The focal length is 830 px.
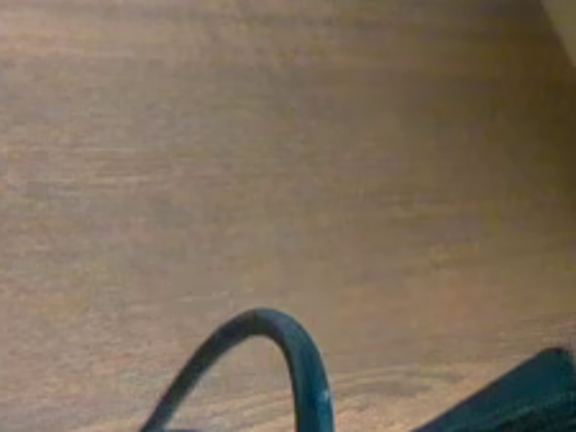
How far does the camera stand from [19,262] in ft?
1.546

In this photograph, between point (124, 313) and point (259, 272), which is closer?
point (124, 313)

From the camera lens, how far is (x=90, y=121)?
1.774ft

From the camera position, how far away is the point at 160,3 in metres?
0.624

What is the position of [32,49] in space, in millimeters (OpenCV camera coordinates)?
(-162, -106, 543)

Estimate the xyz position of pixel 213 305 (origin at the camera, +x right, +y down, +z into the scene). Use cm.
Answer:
(-4.6, 5.6, 52.4)

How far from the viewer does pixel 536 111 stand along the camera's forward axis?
0.838 m

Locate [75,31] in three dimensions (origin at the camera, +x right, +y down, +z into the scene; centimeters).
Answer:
(-14.1, -12.3, 56.8)

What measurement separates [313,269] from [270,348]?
74mm

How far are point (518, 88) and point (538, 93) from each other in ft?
0.110

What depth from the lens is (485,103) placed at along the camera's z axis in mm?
793

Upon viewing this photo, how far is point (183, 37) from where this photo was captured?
2.033ft

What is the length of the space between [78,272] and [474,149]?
15.93 inches

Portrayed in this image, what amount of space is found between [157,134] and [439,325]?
0.250 meters

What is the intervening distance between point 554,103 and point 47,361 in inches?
24.12

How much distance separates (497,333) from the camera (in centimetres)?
65.0

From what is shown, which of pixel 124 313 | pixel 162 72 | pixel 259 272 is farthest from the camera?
pixel 162 72

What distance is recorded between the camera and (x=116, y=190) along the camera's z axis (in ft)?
1.729

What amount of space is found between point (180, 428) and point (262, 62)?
30.3cm

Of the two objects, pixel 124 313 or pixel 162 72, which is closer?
pixel 124 313

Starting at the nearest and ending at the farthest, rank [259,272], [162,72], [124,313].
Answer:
1. [124,313]
2. [259,272]
3. [162,72]

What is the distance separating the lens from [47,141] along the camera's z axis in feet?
1.694
